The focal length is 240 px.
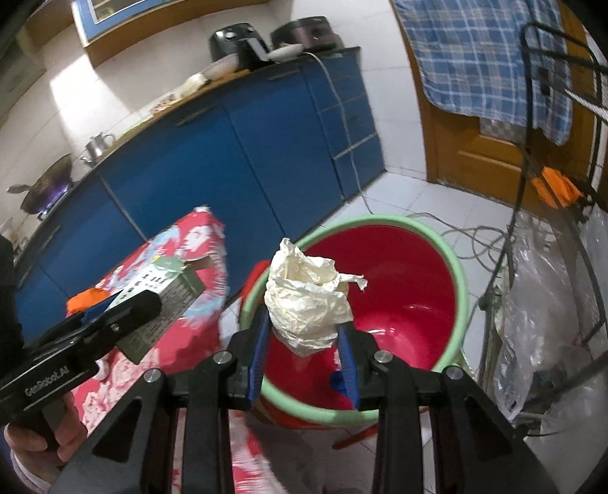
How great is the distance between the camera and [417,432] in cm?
4.2

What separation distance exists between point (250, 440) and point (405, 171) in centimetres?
143.2

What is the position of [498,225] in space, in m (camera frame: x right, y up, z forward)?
(0.873, 0.101, 0.810)

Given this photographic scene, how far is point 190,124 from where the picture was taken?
64.4 centimetres

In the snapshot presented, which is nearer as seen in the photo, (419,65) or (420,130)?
(419,65)

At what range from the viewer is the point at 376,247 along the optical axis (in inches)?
12.53

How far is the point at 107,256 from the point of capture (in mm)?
601

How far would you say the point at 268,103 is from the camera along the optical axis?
2.572 feet

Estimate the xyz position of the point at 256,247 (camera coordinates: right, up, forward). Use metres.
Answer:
(-0.202, -0.003, 0.999)

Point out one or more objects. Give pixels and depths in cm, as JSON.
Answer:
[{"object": "crumpled paper", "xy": [310, 297], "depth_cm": 10.3}, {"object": "red bucket", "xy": [461, 289], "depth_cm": 18.3}]

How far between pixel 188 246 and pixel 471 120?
1.17 meters

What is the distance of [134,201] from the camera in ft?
2.02

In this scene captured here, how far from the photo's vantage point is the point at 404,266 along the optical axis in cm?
30.5

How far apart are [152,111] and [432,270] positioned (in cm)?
111.0

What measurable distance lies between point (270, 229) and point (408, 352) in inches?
30.18

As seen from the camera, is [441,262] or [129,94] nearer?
[441,262]

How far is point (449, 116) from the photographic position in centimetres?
83.8

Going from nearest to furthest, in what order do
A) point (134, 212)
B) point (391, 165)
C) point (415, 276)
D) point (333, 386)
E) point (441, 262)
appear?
point (441, 262) < point (415, 276) < point (333, 386) < point (134, 212) < point (391, 165)
